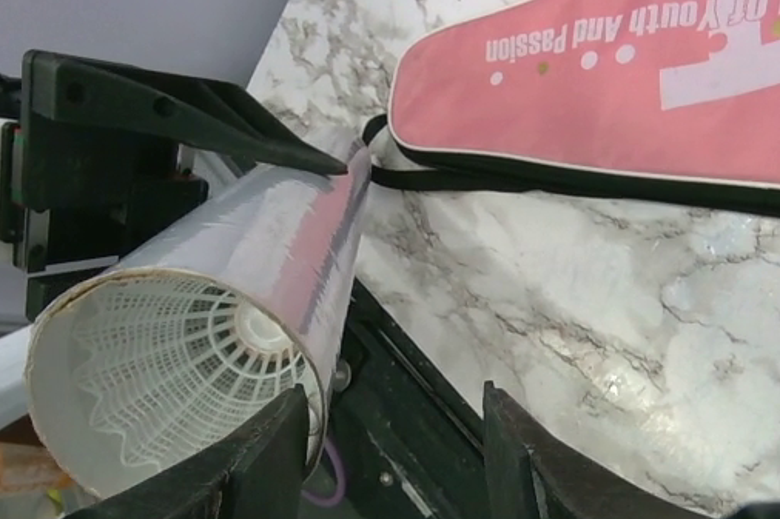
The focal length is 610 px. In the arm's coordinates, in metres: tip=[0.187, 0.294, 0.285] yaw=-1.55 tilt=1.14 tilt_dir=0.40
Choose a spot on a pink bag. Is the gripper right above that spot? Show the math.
Pink bag: at (712, 77)
Where the gripper would land: (693, 397)
Error right in the picture ≈ 0.030 m
Error up in the picture ≈ 0.184 m
Picture right, in the arm's axes = (cos(yaw), sin(yaw)) = (cos(-1.55), sin(-1.55)) = (0.021, -1.000)
Picture up, in the arm's axes = (-sin(yaw), cos(yaw)) = (1.000, 0.021)
Move = error right · picture right + error up · picture up = 0.030 · (0.021, -1.000) + 0.184 · (1.000, 0.021) = (0.185, -0.026) m
Target = tip + move = (0.187, 0.294) + (0.185, -0.026) = (0.372, 0.268) m
Length of the move = √(0.185² + (-0.026)²) = 0.187 m
Lined up (within 0.02 m)? 0.187 ≥ 0.02, so no
